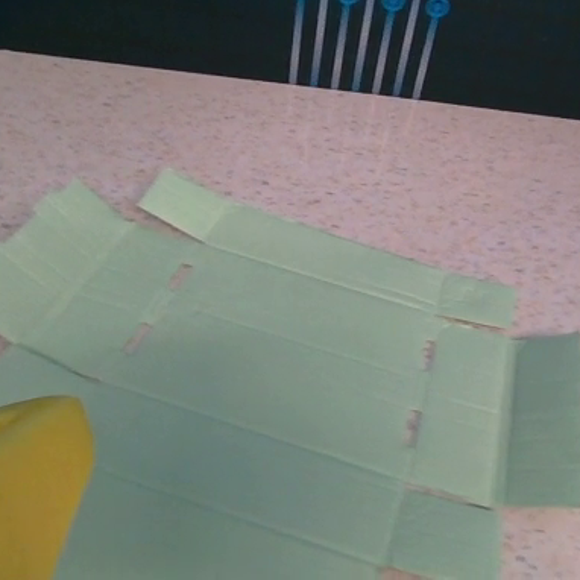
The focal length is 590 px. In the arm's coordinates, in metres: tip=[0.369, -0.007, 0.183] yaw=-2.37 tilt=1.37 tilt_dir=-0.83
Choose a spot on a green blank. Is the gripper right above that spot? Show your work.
Green blank: at (267, 375)
Going straight down, the gripper lands: below the image
Gap right in the image ≈ -0.028 m
Gap up in the image ≈ 0.129 m
Image right, in the arm's axes = (cos(yaw), sin(yaw)) = (cos(-2.37), sin(-2.37)) = (-0.717, -0.697)
Image up, in the arm's axes = (-sin(yaw), cos(yaw)) = (0.697, -0.717)
Move = gap right × image right + gap up × image up = -0.028 × (-0.717, -0.697) + 0.129 × (0.697, -0.717) = (0.110, -0.073) m
New position = tip + move = (0.369, -0.007) + (0.110, -0.073) = (0.479, -0.080) m
Length of the move = √(0.110² + (-0.073)²) = 0.132 m
Lined up (within 0.02 m)? 0.132 ≥ 0.02, so no
